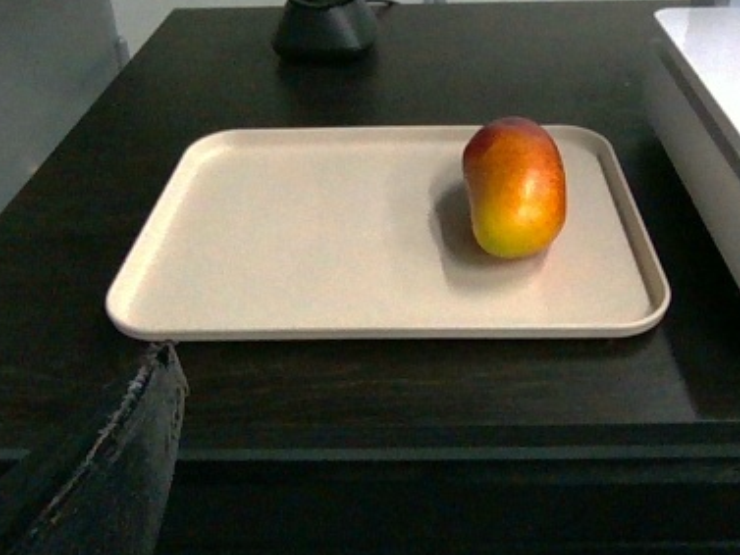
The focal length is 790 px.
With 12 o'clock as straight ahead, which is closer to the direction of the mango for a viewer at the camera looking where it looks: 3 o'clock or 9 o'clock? 3 o'clock
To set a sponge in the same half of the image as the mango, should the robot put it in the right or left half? right
